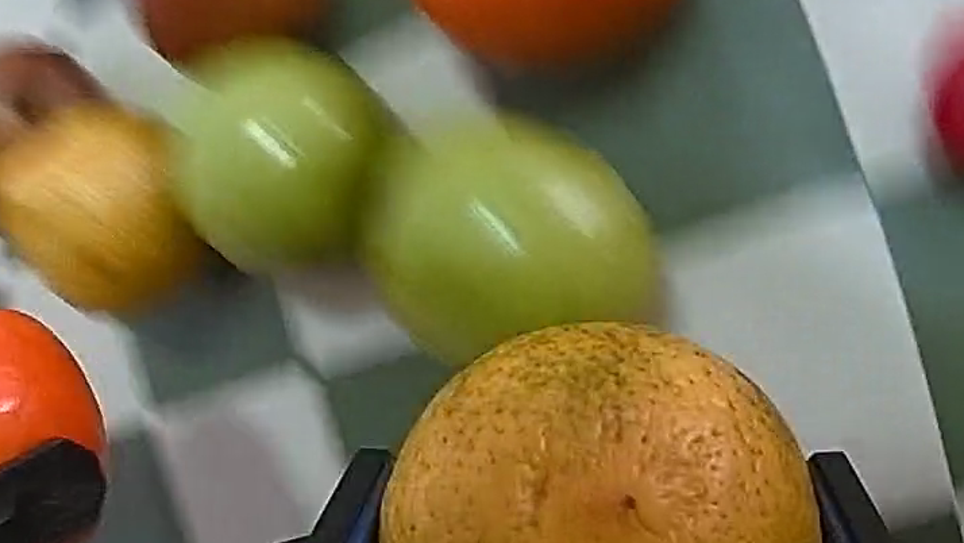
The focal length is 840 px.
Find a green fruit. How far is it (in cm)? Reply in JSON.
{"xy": [502, 230], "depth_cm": 14.9}
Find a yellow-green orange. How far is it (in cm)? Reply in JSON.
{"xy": [600, 528], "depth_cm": 8.1}
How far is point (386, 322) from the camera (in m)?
0.208
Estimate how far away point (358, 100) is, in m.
0.175
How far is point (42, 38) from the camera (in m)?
0.255
